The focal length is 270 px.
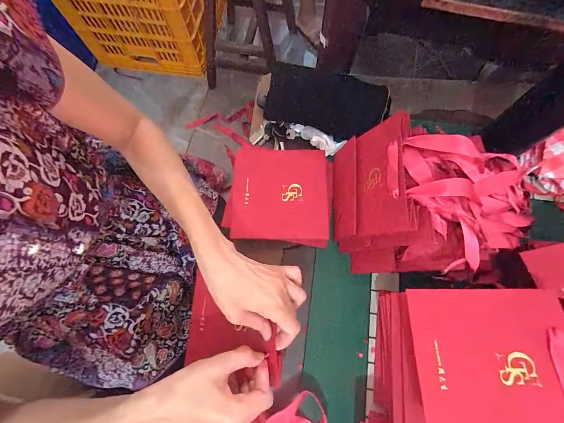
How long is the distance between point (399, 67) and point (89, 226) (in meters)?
0.55

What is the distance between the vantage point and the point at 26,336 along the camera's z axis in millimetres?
378

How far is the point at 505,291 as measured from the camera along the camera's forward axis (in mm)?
271

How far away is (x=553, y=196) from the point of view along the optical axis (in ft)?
1.36

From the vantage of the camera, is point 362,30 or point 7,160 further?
point 362,30

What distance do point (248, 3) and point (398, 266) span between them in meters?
1.17

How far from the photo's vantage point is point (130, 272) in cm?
41.0

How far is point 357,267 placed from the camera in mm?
387

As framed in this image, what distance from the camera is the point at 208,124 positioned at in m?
1.03

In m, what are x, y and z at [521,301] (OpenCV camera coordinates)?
(0.233, 0.088, 0.264)

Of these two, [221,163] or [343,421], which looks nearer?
[343,421]

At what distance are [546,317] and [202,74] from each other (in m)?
1.19

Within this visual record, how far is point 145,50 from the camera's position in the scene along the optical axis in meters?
1.02

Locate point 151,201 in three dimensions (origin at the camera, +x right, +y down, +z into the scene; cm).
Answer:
(-20.7, -1.6, 43.1)

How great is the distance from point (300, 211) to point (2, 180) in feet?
1.02

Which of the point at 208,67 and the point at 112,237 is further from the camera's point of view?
the point at 208,67

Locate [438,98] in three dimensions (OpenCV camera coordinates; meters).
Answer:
(0.296, -0.213, 0.513)

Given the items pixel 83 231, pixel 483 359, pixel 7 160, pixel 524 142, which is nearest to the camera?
pixel 7 160

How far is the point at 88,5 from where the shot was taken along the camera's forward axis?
0.89m

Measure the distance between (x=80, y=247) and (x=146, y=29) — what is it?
928 millimetres

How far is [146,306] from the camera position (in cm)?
45.2

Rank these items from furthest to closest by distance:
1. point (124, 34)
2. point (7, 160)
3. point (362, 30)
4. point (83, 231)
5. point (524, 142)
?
point (124, 34) > point (362, 30) > point (524, 142) > point (83, 231) > point (7, 160)

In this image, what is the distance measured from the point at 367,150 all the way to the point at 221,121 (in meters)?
0.80
